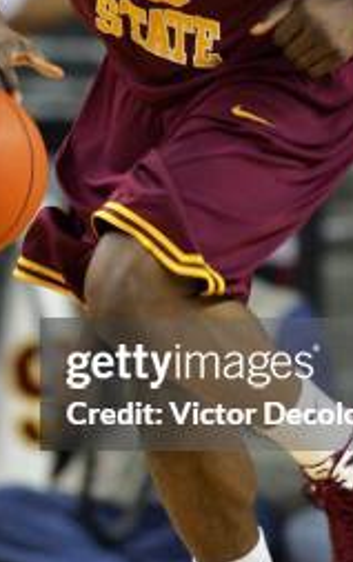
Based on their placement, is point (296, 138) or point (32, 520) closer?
point (296, 138)

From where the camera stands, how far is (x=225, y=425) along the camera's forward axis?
10.6 meters

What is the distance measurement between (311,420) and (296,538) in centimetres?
577

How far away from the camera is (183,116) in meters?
10.9

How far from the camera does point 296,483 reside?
57.6 feet

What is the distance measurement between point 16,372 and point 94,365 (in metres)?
2.79

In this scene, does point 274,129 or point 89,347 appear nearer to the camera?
point 274,129

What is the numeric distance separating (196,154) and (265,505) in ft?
22.0

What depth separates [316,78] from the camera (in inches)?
429

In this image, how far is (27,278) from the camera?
1121 centimetres

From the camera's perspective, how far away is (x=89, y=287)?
1042cm

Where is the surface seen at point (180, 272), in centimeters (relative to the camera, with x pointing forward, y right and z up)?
(1031, 1, 2)

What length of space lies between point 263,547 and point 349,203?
10.8 m

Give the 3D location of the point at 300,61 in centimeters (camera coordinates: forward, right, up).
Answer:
(1072, 23, 40)

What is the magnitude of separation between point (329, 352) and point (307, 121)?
7.27 m

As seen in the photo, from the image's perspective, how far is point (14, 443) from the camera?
57.7ft

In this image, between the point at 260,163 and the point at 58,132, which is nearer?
the point at 260,163

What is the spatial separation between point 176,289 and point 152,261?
80 millimetres

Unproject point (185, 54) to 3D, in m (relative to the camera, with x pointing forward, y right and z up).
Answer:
(10.99, 0.02, 0.42)

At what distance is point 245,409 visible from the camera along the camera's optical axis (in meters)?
10.7

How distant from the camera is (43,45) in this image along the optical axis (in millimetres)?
20894
